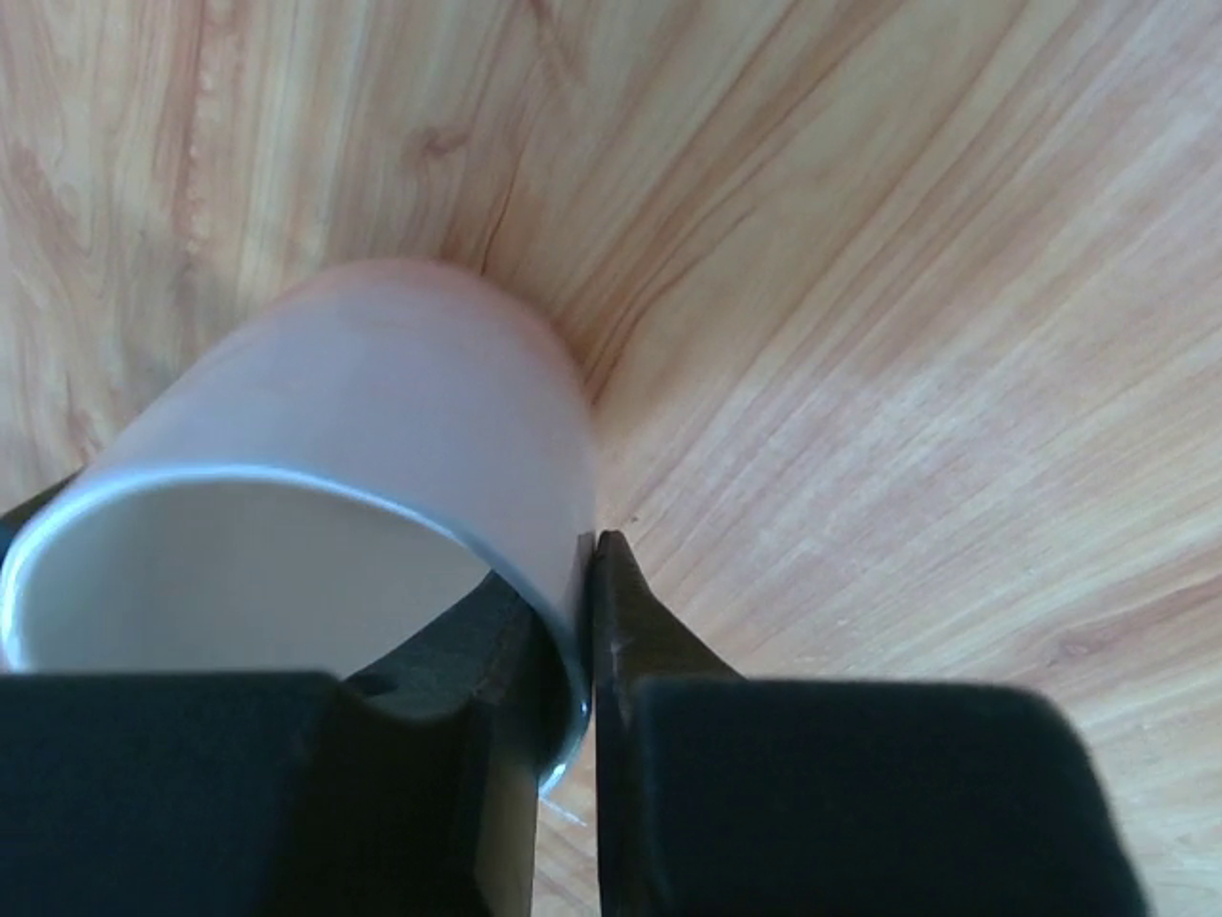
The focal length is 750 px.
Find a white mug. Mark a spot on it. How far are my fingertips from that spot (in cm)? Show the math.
Where the fingertips would meet: at (572, 551), depth ≈ 14.9 cm
White mug: at (379, 444), depth ≈ 9.6 cm
Forward = object depth - fingertip depth = 9.6 - 14.9 = -5.3 cm
Right of the fingertips ≈ -2.3 cm
Down from the fingertips ≈ -2.1 cm
Total distance = √(forward² + right² + down²) = √((-5.3)² + (-2.3)² + (-2.1)²) = 6.1 cm
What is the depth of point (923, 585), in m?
0.176
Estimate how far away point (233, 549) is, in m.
0.139
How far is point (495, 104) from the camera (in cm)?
15.2
